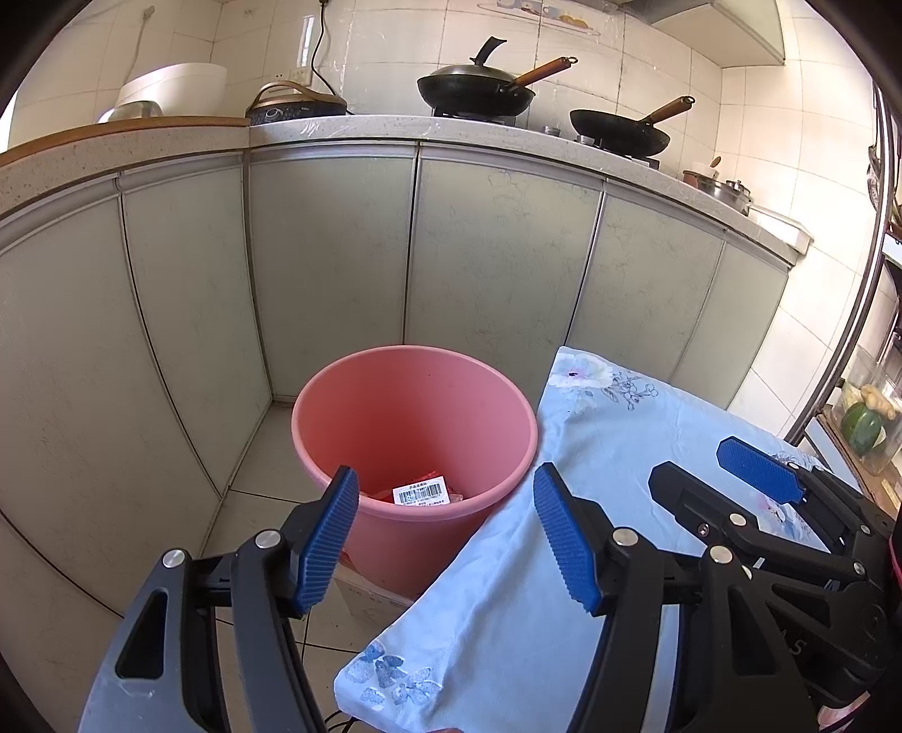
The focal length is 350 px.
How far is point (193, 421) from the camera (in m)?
0.53
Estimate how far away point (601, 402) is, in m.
0.36
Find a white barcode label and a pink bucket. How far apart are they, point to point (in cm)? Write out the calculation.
White barcode label: at (421, 492), depth ≈ 25.1 cm
Pink bucket: at (414, 395), depth ≈ 42.3 cm
Difference across the image ≈ 7.0 cm
Depth difference = 42.3 - 25.1 = 17.2 cm
Total distance = √(difference across the image² + depth difference²) = √(7.0² + 17.2²) = 18.6 cm
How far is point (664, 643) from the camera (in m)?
0.16
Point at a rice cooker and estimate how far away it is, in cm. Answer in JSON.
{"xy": [297, 104], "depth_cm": 58.2}
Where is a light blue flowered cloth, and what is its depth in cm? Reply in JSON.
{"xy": [512, 583], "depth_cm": 19.7}
